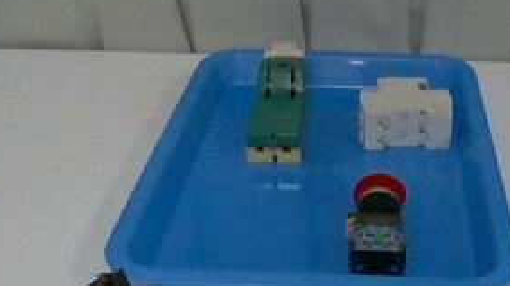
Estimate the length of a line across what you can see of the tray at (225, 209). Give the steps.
Real span ≈ 26.4 cm
Opposite edges: (147, 163), (504, 185)
Span in the image = √((504 - 147)² + (185 - 163)²) = 358 px
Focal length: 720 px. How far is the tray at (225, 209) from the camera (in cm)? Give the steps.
Depth = focal length × real span / span in the image = 720 × 26.4 / 358 = 53.1 cm
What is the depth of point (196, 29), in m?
0.73
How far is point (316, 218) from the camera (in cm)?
53.2
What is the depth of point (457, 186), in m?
0.57
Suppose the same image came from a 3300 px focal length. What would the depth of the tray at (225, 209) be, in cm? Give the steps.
Depth = focal length × real span / span in the image = 3300 × 26.4 / 358 = 243.4 cm
